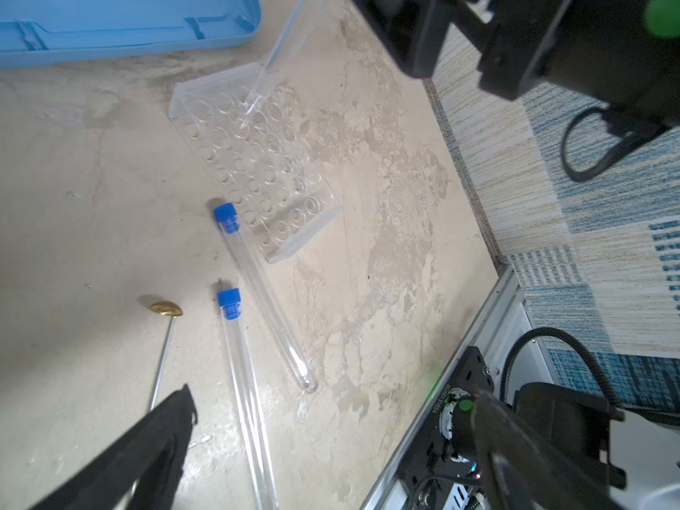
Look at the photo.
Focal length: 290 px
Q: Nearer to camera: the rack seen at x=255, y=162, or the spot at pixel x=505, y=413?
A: The spot at pixel x=505, y=413
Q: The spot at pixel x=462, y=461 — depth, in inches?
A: 13.2 in
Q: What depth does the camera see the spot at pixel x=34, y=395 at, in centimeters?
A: 14.9 cm
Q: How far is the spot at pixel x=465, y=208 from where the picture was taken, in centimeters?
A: 47.4 cm
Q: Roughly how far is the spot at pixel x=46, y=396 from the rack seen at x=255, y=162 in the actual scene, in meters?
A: 0.195 m
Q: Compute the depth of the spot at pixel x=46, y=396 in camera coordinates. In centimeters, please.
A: 15.2 cm
